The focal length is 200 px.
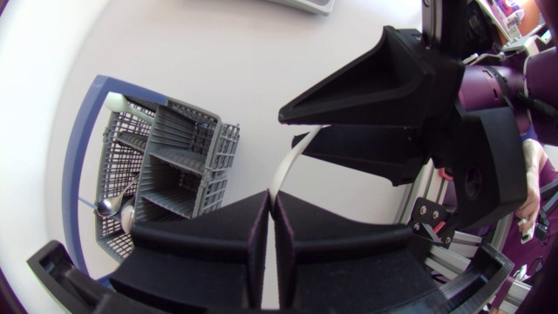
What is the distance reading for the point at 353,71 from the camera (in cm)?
9.9

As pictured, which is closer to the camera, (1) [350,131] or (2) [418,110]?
(2) [418,110]

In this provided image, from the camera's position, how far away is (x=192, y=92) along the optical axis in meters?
0.30

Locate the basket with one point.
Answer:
[174, 166]

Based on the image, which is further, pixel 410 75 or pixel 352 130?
pixel 352 130

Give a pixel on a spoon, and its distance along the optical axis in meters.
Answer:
[110, 207], 0.180 meters

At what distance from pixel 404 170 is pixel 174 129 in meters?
0.24

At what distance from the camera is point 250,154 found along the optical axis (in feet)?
0.97

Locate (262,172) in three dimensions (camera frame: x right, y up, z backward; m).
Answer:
(-0.012, -0.045, -0.293)

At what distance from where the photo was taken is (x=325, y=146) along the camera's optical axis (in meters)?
0.12

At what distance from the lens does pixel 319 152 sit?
0.12m

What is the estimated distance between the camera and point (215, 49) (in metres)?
0.31

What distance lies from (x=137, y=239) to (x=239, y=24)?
36.9cm

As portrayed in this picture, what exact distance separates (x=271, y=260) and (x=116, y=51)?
1.782 ft

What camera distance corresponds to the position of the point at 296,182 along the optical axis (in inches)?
11.46

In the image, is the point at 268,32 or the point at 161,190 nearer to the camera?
the point at 161,190

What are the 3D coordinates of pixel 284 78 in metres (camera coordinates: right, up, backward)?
(0.022, 0.103, -0.305)

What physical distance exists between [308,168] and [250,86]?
0.16 metres

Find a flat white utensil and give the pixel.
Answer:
(288, 166)

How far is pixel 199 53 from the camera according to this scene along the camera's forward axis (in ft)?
1.02
